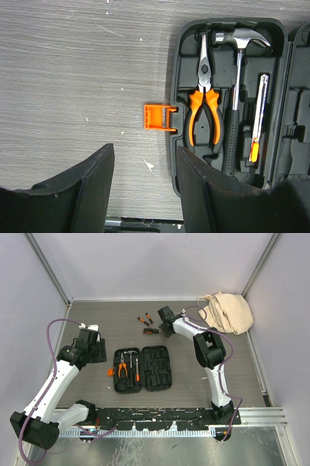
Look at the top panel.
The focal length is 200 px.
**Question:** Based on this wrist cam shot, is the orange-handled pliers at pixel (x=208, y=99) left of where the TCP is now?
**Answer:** No

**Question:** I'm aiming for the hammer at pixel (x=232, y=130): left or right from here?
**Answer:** Right!

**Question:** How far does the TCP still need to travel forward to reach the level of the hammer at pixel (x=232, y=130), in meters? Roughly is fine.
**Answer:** Something like 0.10 meters.

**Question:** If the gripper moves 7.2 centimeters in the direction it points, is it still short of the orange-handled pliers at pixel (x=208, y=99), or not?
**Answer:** Yes

